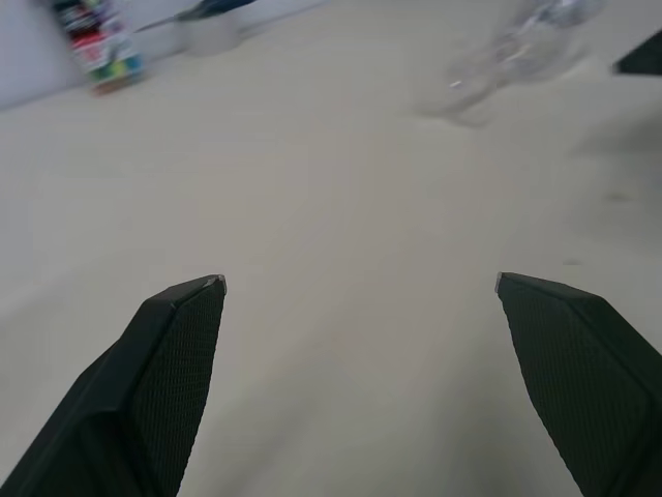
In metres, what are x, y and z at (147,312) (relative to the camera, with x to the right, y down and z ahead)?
(-0.033, 0.011, 0.074)

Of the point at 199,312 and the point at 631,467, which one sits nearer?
the point at 631,467

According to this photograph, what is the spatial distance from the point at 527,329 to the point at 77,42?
2.035 ft

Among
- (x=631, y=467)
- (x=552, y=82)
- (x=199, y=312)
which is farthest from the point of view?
(x=552, y=82)

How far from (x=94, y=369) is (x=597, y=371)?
0.262ft

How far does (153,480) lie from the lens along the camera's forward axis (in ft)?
0.204

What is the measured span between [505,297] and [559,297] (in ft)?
0.081

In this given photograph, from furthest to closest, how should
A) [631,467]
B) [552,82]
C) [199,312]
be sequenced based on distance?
[552,82] → [199,312] → [631,467]

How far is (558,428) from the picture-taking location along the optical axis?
7.8 cm

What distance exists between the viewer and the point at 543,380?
8.2 cm

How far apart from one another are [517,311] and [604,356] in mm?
31

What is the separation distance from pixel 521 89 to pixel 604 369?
1.118 feet

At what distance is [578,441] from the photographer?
71 mm

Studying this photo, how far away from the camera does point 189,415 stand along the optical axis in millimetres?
76

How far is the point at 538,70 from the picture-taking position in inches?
14.25

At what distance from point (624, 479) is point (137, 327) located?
81 mm

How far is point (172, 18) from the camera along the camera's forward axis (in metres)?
0.639

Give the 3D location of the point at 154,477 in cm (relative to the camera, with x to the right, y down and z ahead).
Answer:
(-2.8, 3.5, 6.2)

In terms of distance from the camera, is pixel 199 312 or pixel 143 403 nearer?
pixel 143 403

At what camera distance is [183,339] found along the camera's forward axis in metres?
0.075

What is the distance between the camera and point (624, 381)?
0.061 metres

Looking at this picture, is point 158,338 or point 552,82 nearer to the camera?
point 158,338

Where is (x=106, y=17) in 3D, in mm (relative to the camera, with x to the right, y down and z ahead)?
(-295, -304, 525)
